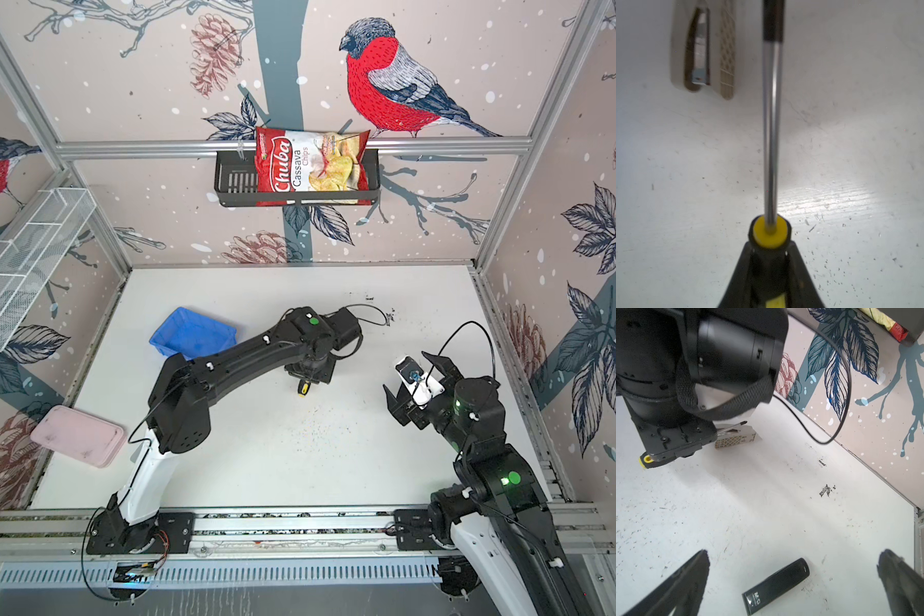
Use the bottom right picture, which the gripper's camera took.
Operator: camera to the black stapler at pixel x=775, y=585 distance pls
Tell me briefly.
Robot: The camera is 26.3 cm from the black stapler at pixel x=775, y=585.
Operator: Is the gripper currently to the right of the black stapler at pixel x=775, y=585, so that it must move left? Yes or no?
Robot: Yes.
